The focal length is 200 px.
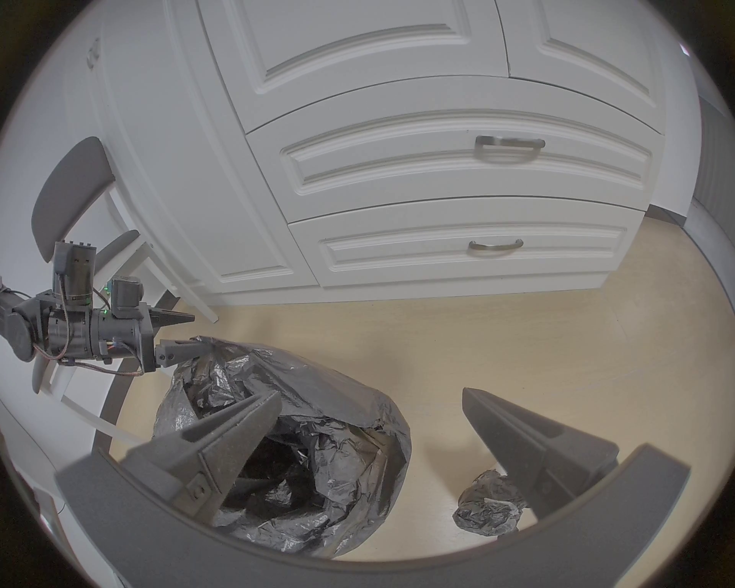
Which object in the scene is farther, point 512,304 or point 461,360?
point 512,304

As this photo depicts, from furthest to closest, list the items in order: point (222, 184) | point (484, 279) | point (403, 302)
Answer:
point (403, 302) > point (484, 279) > point (222, 184)

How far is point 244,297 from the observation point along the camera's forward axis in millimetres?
611

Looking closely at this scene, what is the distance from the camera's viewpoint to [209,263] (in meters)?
0.49

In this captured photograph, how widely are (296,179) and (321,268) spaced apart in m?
0.20

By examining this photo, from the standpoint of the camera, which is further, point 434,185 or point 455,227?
point 455,227

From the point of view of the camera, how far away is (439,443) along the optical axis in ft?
0.93

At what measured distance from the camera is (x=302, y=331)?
20.49 inches

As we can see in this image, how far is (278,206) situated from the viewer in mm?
343

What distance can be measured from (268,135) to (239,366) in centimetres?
33.2

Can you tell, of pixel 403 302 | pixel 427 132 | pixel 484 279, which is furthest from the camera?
pixel 403 302

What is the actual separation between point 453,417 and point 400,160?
43.6 centimetres

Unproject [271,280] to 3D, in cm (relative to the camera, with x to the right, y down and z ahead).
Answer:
(-26.1, -3.9, 50.8)

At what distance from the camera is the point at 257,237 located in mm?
401

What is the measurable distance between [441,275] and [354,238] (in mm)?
202

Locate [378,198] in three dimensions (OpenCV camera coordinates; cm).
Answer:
(1.8, -16.0, 30.9)

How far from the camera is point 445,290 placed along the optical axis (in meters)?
0.46

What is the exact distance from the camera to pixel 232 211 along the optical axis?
0.35 metres

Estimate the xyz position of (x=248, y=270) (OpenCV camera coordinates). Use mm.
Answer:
(-331, -67, 496)

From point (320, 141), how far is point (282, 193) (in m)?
0.12

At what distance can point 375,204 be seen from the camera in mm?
320

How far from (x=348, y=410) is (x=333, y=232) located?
31.5 cm

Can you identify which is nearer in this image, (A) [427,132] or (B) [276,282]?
(A) [427,132]
